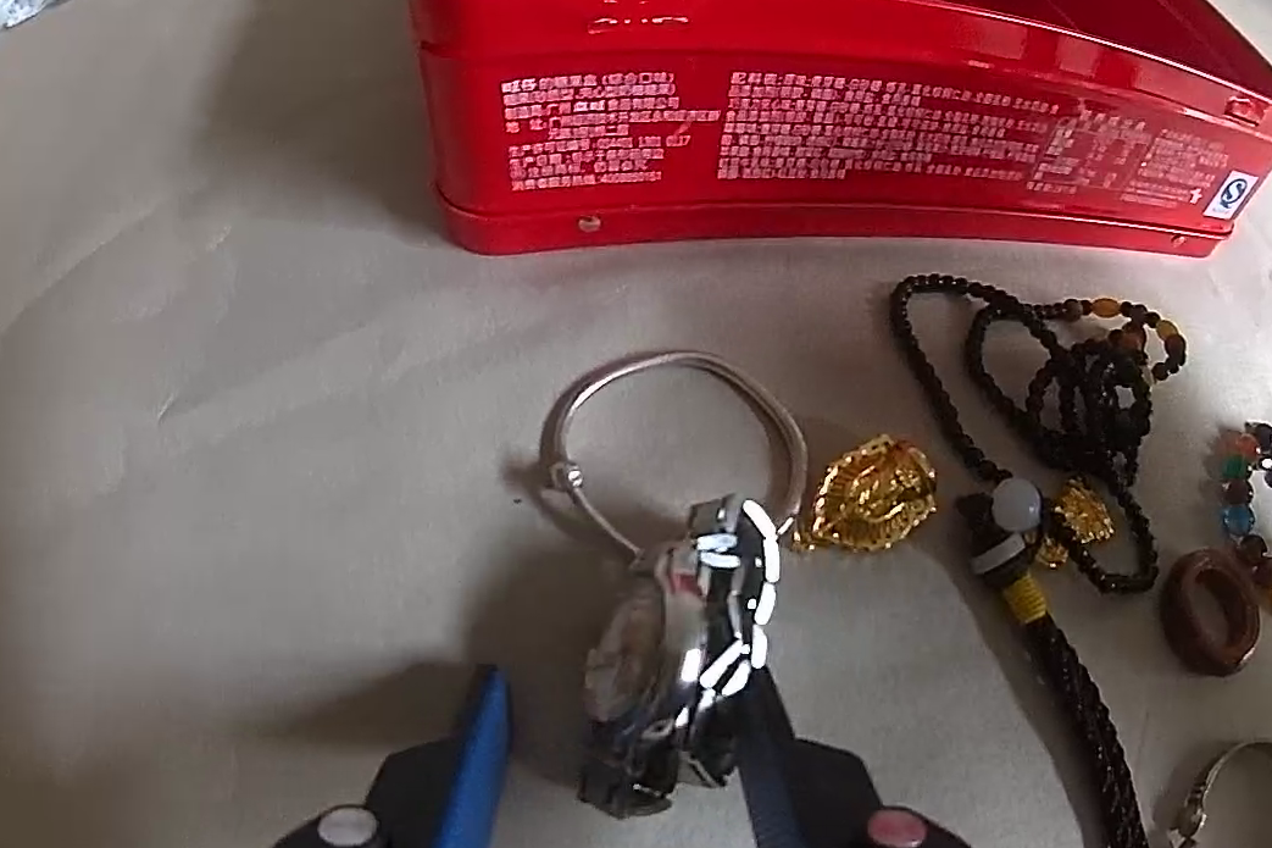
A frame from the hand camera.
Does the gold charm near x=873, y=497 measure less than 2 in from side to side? yep
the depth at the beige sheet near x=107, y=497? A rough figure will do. roughly 5 in
